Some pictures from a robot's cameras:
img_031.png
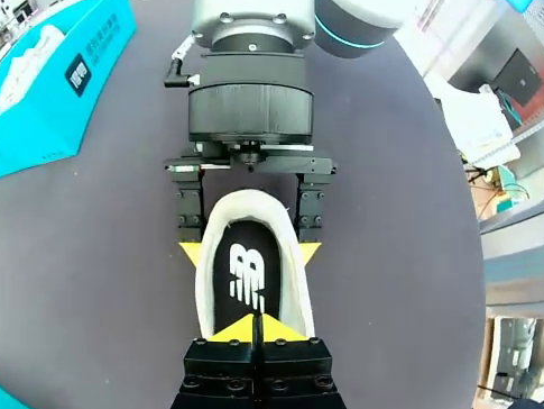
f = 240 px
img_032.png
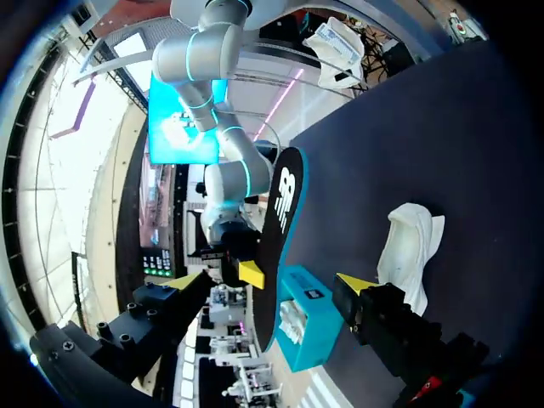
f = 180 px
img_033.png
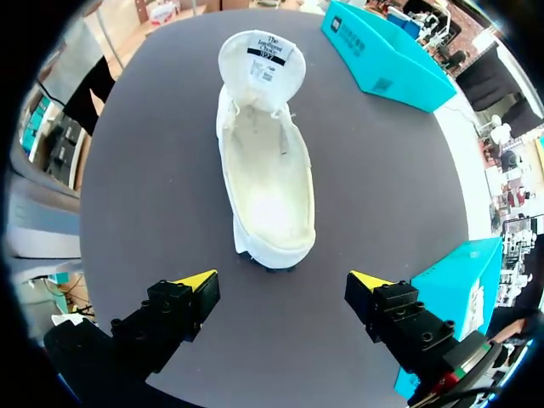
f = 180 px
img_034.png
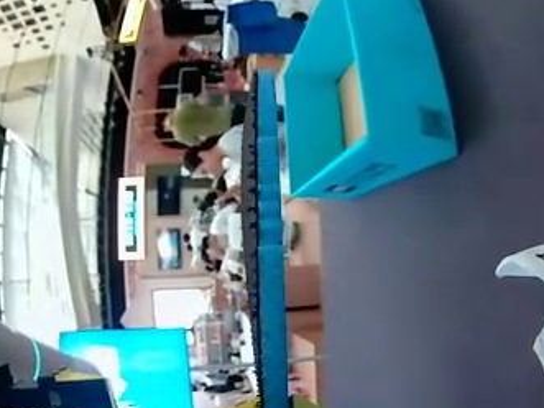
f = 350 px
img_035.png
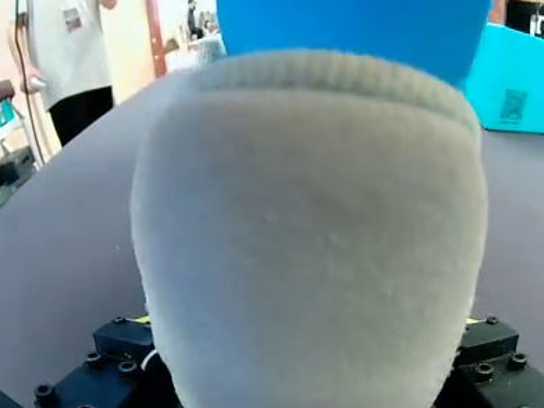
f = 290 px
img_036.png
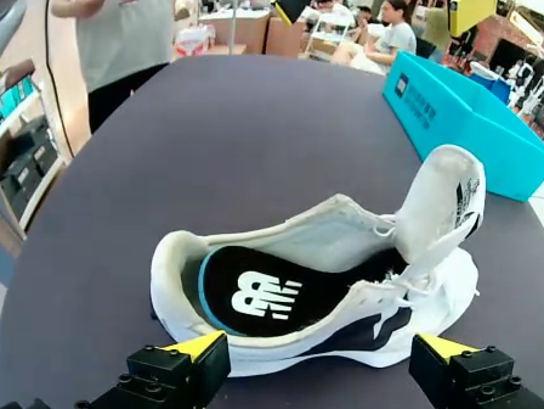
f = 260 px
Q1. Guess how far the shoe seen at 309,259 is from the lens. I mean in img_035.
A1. About 1.7 in from the camera.

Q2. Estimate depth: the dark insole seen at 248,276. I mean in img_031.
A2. 7.7 in, roughly.

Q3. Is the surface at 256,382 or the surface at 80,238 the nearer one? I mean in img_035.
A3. the surface at 256,382

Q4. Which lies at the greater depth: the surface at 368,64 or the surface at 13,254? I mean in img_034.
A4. Probably the surface at 13,254.

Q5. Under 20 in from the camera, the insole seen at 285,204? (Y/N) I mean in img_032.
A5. Y

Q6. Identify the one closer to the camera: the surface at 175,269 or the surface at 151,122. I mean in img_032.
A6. The surface at 151,122 is nearer the lens.

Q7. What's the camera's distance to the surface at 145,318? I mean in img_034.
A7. About 227.5 in.

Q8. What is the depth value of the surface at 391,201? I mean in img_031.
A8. Approximately 11.2 in.

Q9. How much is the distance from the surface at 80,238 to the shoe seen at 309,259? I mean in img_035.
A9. Approximately 9.2 in.

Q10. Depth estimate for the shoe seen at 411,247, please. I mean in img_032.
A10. Somewhere near 9.1 in.

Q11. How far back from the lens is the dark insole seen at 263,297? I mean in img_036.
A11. The dark insole seen at 263,297 sits about 6.1 in away.

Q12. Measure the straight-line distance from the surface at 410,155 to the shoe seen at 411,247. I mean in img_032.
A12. roughly 7.9 in

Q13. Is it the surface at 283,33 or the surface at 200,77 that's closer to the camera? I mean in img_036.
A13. I'd say the surface at 200,77.

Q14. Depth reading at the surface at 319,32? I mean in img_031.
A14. Approximately 8.8 in.

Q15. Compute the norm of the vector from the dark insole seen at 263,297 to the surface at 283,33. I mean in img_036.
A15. I get 122.5 in.

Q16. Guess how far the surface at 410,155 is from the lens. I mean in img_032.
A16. It's 11.5 in away.

